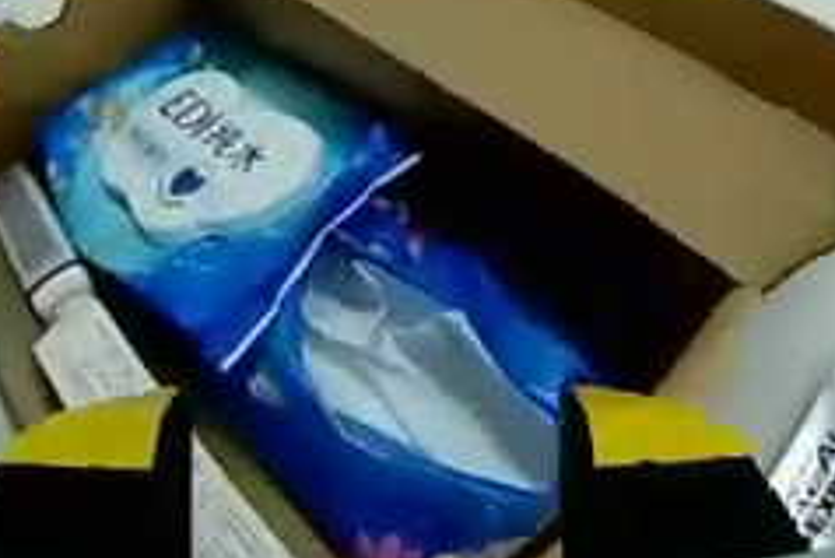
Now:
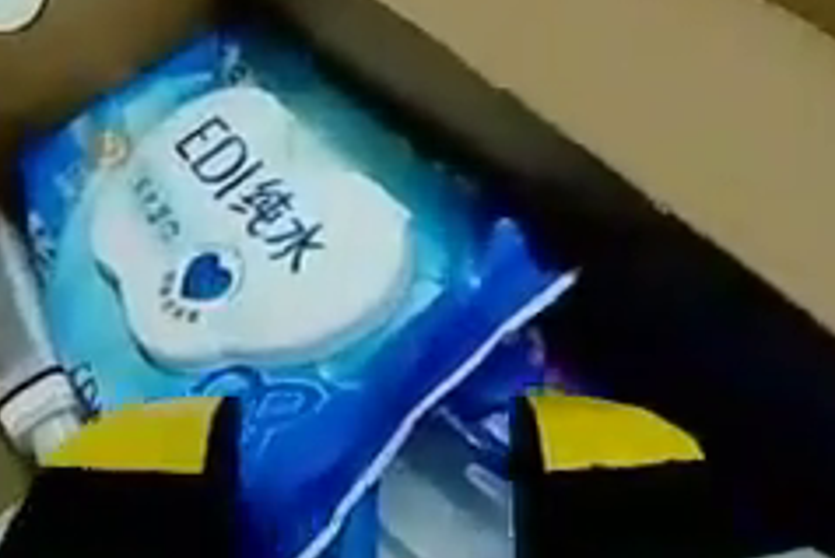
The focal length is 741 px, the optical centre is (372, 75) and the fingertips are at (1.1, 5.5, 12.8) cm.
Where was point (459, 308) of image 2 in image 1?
[350, 181]
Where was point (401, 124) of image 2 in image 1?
[319, 82]
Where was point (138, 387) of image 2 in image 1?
[139, 260]
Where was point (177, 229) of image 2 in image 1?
[164, 157]
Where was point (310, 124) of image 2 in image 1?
[255, 89]
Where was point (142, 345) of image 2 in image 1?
[142, 229]
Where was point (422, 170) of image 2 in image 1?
[331, 108]
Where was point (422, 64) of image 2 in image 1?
[339, 47]
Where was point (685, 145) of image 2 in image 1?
[531, 96]
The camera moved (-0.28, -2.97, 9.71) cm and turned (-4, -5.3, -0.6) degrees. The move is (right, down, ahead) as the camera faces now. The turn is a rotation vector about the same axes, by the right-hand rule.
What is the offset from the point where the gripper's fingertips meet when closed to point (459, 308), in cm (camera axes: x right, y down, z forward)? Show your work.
In image 1: (350, 181)
Lens distortion: small
Corrected for the turn = (350, 181) rotated by (4, 5.3, 0.6) degrees = (418, 129)
Shift in y = 129 − 308 = -179 px
Pixels from centre = 129 − 75 = 54 px
Depth = (focal length × move down − pixels from centre × move ahead) / shift = (741 × (-2.97) − 54 × 9.71) / (-179) = (-2200.77 − 524.34) / (-179) = -2725.11 / (-179) = 15.2 cm
Right of the camera ≈ 1.8 cm
Down from the camera ≈ 5.0 cm
From the fingertips = (right, down, depth) − fingertips = (1.8, 5.0, 15.2) − (1.1, 5.5, 12.8) = (0.7, -0.5, 2.4) cm
Between the fingers? no
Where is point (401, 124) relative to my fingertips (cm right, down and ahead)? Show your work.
In image 1: (319, 82)
Lens distortion: small
Corrected for the turn = (319, 82) rotated by (4, 5.3, 0.6) degrees = (388, 30)
Shift in y = 30 − 124 = -94 px
Pixels from centre = 30 − 75 = -45 px
Depth = (focal length × move down − pixels from centre × move ahead) / shift = (741 × (-2.97) − (-45) × 9.71) / (-94) = (-2200.77 − (-436.95)) / (-94) = -1763.82 / (-94) = 18.8 cm
Right of the camera = (x − centre x) × depth / focal length = (401 − 372) × 18.8 / 741 = 0.7 cm
Down from the camera = (y − centre y) × depth / focal length = (124 − 75) × 18.8 / 741 = 1.2 cm
From the fingertips = (right, down, depth) − fingertips = (0.7, 1.2, 18.8) − (1.1, 5.5, 12.8) = (-0.4, -4.3, 6.0) cm
Between the fingers? no
